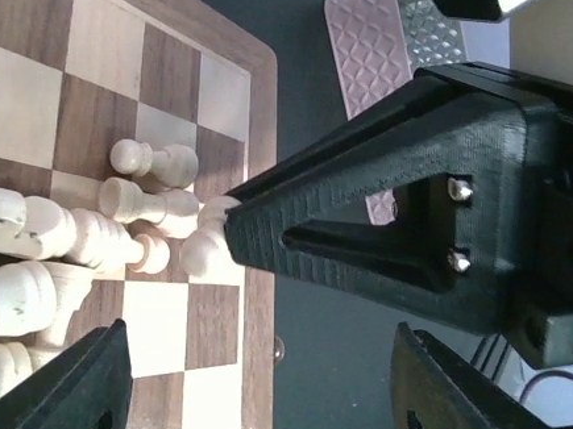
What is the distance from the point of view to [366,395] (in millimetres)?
355

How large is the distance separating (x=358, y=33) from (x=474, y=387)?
0.308m

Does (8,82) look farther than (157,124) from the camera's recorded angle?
No

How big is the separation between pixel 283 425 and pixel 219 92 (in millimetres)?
174

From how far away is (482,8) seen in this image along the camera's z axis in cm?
13.5

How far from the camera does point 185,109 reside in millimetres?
193

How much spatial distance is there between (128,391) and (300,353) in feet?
0.670

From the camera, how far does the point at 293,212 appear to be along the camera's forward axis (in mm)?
141

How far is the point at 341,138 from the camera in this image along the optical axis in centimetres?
15.4

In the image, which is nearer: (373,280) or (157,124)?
(373,280)

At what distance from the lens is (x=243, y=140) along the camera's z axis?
0.223 m

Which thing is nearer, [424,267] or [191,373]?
[424,267]

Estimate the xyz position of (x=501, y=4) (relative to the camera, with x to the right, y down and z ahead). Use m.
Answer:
(0.053, -0.052, 0.128)

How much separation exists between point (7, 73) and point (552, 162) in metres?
0.144

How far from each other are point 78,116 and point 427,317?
11.9 centimetres

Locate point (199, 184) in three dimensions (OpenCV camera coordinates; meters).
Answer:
(-0.034, -0.012, 0.198)

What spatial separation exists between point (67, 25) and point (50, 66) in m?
0.016

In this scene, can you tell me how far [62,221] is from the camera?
13.1 centimetres

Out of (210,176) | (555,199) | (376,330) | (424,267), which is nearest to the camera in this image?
(555,199)

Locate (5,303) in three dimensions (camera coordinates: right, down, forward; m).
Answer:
(-0.065, 0.021, 0.117)

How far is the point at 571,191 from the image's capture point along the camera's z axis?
127 mm

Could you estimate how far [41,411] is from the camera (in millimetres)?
62

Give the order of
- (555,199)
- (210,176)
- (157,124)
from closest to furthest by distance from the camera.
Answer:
(555,199)
(157,124)
(210,176)
